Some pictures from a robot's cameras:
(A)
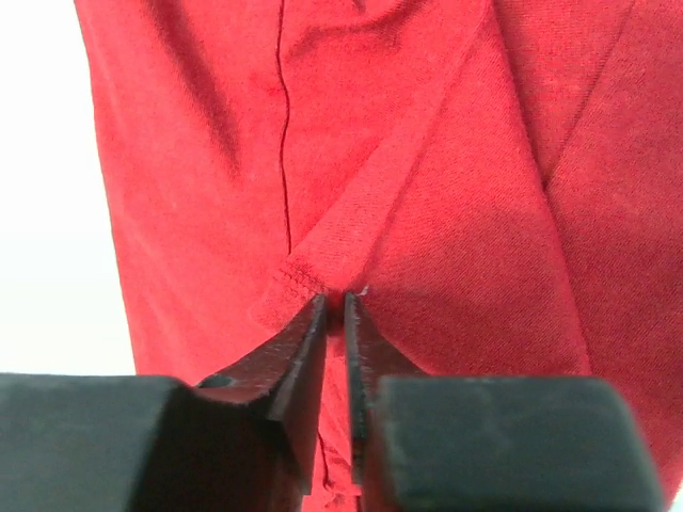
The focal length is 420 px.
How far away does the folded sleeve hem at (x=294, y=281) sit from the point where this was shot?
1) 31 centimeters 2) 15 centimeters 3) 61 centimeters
2
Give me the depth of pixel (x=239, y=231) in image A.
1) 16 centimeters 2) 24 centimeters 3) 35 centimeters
1
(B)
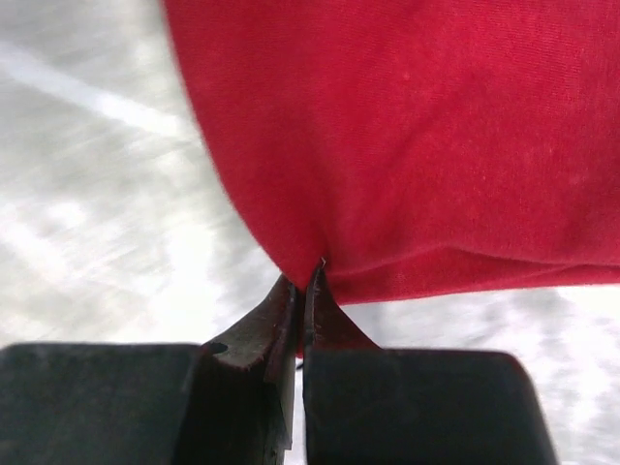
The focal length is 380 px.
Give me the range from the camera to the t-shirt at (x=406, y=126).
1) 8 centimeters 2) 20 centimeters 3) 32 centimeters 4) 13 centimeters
4
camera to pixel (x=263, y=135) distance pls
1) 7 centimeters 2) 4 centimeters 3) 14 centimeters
3
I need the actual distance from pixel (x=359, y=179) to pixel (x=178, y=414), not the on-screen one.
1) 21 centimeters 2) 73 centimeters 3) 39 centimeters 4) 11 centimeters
4
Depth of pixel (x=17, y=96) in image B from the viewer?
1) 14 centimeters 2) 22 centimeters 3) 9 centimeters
1
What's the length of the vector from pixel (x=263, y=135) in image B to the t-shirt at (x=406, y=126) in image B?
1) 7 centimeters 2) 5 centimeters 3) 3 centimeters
2
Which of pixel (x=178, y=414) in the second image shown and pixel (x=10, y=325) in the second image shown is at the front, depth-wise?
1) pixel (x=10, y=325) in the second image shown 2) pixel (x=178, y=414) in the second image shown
2
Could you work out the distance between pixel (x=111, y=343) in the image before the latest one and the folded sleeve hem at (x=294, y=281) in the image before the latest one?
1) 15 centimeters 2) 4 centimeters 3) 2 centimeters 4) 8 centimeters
1
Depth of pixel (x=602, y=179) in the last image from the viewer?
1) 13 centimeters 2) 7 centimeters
1
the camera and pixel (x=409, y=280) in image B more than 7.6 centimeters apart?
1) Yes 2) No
1
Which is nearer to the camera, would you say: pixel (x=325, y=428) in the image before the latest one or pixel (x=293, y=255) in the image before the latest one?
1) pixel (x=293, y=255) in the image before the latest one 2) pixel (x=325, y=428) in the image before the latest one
1
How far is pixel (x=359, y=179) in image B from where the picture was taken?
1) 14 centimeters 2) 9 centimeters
1
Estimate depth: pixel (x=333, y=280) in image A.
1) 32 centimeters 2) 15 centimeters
2
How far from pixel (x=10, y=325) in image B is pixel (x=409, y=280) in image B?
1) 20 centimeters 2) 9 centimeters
1
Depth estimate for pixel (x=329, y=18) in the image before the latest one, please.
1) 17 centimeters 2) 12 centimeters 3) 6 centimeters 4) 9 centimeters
2
